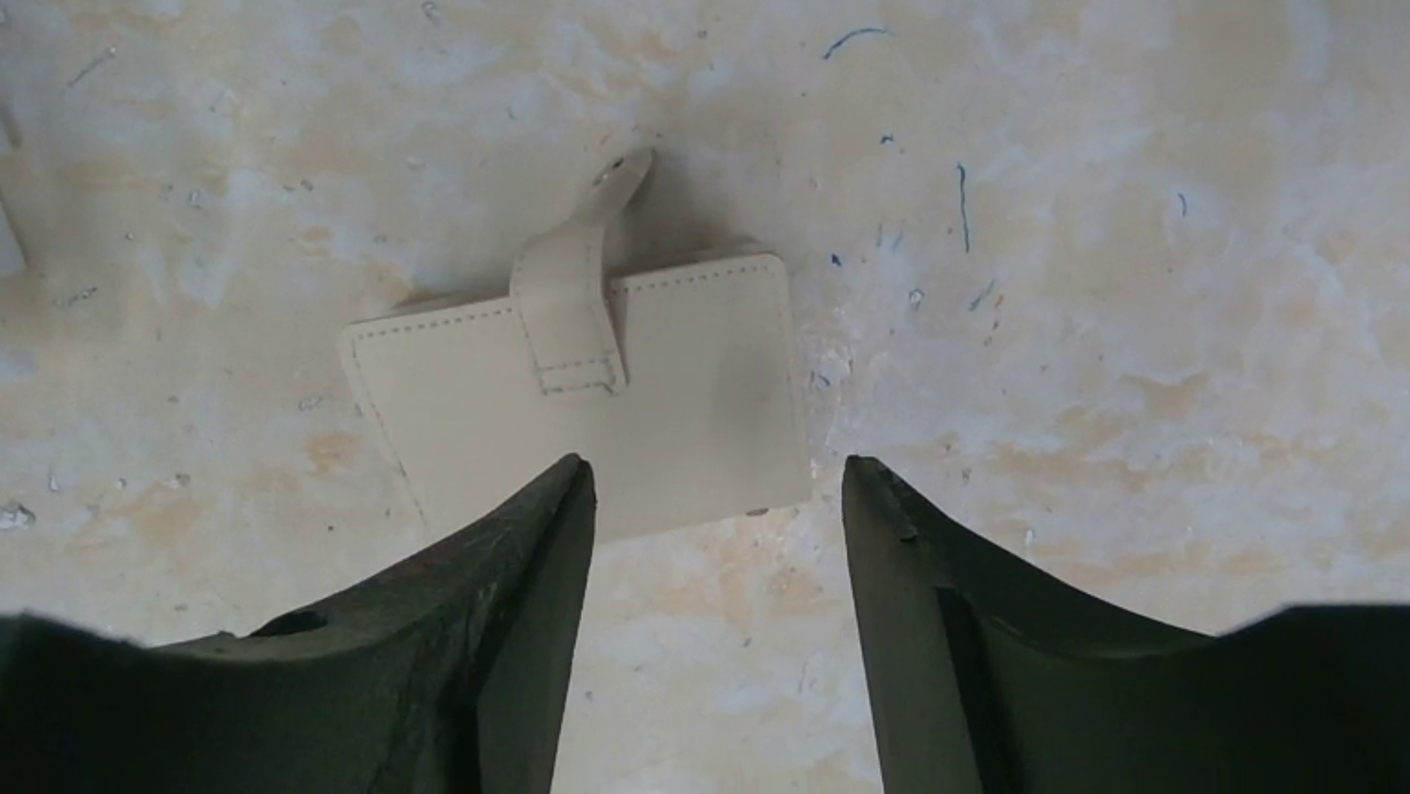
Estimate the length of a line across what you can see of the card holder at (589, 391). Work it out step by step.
Physical size ≈ 10.8 cm
Opposite edges: (409, 490), (787, 291)
Size in pixels = √((787 - 409)² + (490 - 291)²) = 427 px
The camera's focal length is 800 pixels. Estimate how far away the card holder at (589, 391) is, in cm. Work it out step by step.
Depth = focal length × physical size / size in pixels = 800 × 10.8 / 427 = 20.2 cm
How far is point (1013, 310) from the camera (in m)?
0.231
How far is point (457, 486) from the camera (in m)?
0.202
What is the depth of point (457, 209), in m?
0.209
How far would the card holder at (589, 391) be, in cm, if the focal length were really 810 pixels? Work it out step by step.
Depth = focal length × physical size / size in pixels = 810 × 10.8 / 427 = 20.5 cm
